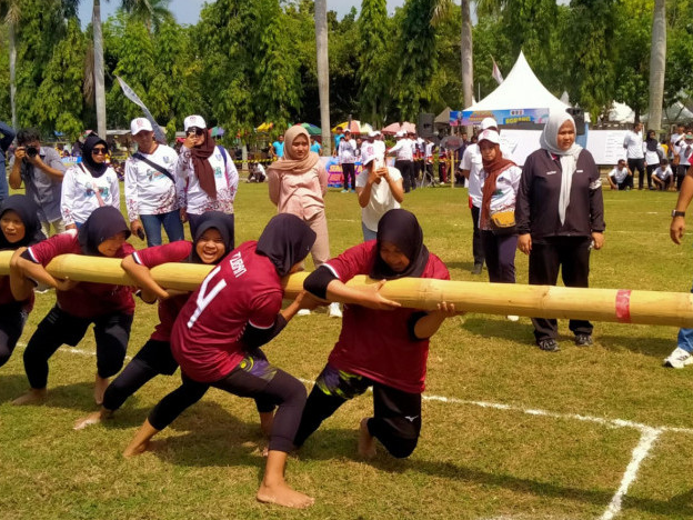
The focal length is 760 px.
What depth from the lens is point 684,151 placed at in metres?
23.3

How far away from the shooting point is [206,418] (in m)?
5.67

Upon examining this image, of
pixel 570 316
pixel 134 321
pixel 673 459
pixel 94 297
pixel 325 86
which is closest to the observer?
pixel 570 316

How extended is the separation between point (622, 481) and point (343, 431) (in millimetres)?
1855

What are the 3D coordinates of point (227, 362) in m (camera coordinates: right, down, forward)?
(-0.69, 0.59, 4.39)

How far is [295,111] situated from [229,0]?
489 inches

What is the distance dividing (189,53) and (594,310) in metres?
70.5

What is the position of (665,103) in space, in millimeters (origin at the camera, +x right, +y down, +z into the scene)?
(23921, -11688, 57403)

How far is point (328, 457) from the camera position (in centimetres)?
492

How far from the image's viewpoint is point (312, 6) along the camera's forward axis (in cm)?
6678

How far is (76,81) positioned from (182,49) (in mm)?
12363

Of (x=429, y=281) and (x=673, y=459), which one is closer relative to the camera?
(x=429, y=281)

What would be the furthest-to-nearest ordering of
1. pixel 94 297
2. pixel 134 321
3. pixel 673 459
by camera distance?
1. pixel 134 321
2. pixel 94 297
3. pixel 673 459

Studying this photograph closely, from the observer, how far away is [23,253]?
535 centimetres

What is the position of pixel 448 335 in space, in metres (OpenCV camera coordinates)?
(1.04, 0.77, 7.83)

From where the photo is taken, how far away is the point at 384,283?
13.5 ft

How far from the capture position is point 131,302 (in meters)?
5.92

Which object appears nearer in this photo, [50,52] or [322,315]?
[322,315]

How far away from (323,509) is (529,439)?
163 cm

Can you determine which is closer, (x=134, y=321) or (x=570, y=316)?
(x=570, y=316)

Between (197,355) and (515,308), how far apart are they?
5.89 ft

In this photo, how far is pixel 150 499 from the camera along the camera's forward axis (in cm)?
435

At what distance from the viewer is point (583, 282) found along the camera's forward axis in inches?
284
